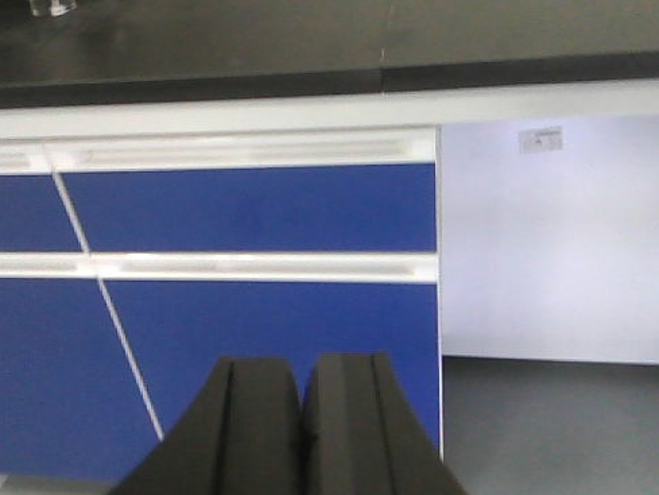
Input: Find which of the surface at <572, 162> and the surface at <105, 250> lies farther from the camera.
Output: the surface at <572, 162>
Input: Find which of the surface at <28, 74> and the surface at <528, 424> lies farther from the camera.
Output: the surface at <528, 424>
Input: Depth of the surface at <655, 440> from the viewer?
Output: 1.108 meters
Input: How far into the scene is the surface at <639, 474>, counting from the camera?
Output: 1.065 meters
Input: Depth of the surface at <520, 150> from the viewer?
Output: 0.986 meters
